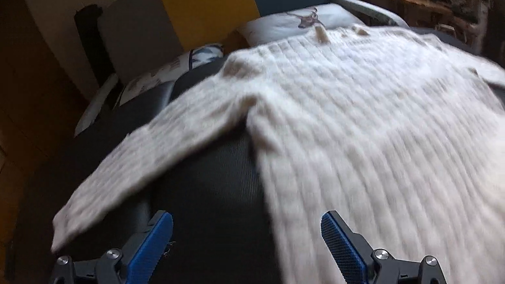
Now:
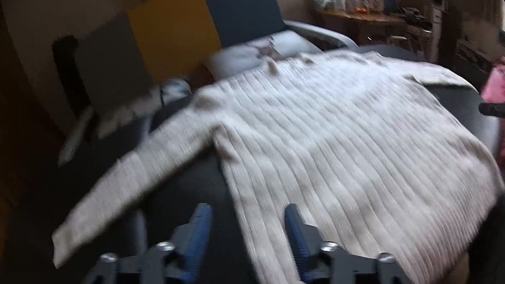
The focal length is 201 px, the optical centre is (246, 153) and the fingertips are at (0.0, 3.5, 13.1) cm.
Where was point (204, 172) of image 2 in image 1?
[229, 162]
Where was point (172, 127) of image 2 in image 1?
[194, 97]
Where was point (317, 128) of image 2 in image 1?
[384, 115]
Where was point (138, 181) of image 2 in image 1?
[143, 164]
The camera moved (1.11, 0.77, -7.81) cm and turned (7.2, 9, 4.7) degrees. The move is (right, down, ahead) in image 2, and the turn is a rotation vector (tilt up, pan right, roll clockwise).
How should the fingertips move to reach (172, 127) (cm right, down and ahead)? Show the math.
Same point in image 1: (194, 97)
Lens distortion: too large to triangulate
Depth by eye ≈ 33.8 cm
Right of the camera ≈ -13.2 cm
Down from the camera ≈ -4.6 cm
From the fingertips = (right, down, depth) - fingertips = (-13.2, -4.6, 33.8) - (0.0, 3.5, 13.1) = (-13.2, -8.1, 20.7) cm
Is that point where the fingertips would close? no
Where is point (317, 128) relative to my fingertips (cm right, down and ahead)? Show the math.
Same point in image 1: (384, 115)
Lens distortion: too large to triangulate
Depth by eye ≈ 27.3 cm
Right of the camera ≈ 10.2 cm
Down from the camera ≈ -3.6 cm
From the fingertips = (right, down, depth) - fingertips = (10.2, -3.6, 27.3) - (0.0, 3.5, 13.1) = (10.2, -7.1, 14.2) cm
Is that point where the fingertips would close? no
